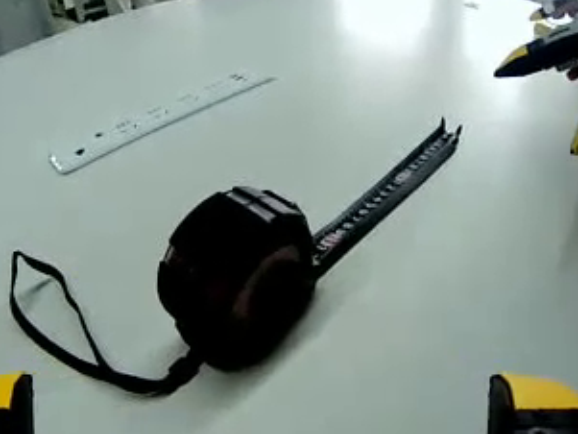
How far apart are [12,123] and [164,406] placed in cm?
43.9

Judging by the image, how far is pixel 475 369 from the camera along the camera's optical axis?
0.692 ft

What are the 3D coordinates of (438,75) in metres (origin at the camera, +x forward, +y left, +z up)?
(0.542, -0.223, 0.205)

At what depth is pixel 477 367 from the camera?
0.21m

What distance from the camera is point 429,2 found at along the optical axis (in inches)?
38.77

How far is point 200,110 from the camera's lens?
0.44 metres

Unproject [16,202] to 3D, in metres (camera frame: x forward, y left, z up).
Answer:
(0.315, 0.254, 0.010)

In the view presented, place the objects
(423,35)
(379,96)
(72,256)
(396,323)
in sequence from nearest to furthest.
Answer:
(396,323) < (72,256) < (379,96) < (423,35)

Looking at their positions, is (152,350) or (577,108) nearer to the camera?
(152,350)

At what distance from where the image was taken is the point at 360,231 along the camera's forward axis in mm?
293

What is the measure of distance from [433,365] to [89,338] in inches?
8.09

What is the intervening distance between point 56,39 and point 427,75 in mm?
767

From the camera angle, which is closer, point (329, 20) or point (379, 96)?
point (379, 96)

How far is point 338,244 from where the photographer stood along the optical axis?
28.0cm

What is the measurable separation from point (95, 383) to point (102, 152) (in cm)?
24.9

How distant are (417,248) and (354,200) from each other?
2.69 inches

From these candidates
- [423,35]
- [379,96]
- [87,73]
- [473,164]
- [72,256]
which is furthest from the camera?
[423,35]

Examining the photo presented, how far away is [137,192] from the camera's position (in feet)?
1.08

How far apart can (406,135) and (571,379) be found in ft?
0.95

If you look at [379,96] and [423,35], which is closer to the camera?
[379,96]

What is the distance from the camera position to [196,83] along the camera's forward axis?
1.631ft

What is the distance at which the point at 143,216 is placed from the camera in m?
0.31

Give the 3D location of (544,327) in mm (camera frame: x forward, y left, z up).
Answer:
(228, -173, -78)
